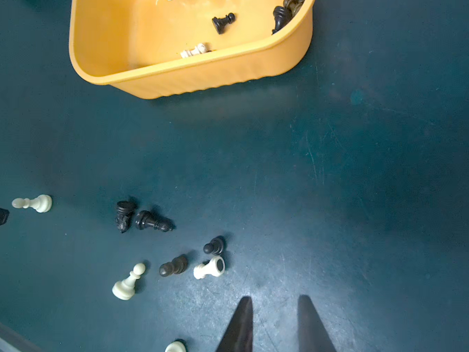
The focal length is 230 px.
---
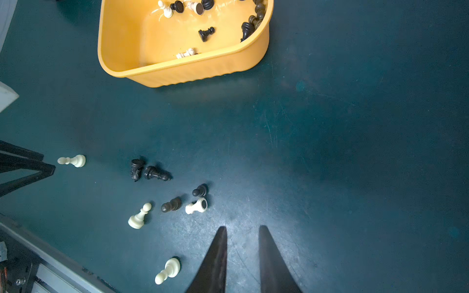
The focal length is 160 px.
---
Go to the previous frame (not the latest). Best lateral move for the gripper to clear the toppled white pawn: right.
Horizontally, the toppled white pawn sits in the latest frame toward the left.
